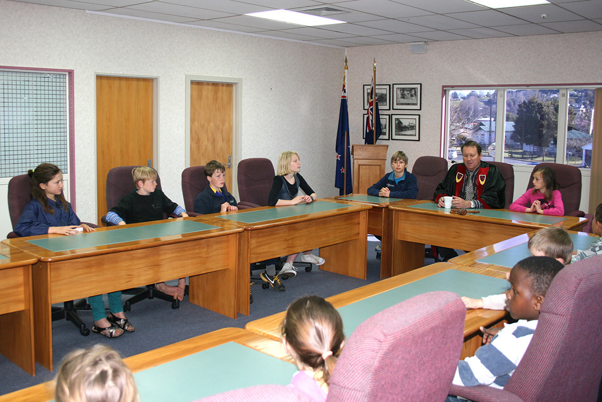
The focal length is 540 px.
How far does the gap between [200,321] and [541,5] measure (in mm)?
4024

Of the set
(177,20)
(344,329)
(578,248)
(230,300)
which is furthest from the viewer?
(177,20)

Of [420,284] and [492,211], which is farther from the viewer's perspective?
[492,211]

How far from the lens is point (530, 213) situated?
4320 mm

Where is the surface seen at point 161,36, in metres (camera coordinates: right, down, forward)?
(-1.54, -1.81, 5.98)

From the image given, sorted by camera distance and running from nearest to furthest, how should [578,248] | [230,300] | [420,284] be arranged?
1. [420,284]
2. [578,248]
3. [230,300]

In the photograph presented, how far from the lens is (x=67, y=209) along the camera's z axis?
3588 millimetres

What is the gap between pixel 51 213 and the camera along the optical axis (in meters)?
3.47

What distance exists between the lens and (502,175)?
16.2 ft

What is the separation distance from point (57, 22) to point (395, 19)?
11.0ft

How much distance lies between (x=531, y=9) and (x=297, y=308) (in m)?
4.83

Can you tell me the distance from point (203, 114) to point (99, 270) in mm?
3990

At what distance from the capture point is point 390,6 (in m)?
4.97

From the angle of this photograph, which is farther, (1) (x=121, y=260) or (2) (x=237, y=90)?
(2) (x=237, y=90)

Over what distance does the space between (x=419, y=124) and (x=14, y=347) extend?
20.0 feet

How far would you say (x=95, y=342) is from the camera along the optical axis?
3182 mm

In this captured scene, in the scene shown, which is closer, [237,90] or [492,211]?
[492,211]

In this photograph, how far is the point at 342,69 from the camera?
8383 millimetres

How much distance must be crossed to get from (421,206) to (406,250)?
45 cm

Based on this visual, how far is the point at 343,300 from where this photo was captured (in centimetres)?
218

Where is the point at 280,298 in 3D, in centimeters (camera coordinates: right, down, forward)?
(-16, 76, 421)

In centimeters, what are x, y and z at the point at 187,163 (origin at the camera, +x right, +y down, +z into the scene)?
(-135, -44, 643)

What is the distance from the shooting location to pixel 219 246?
356 centimetres
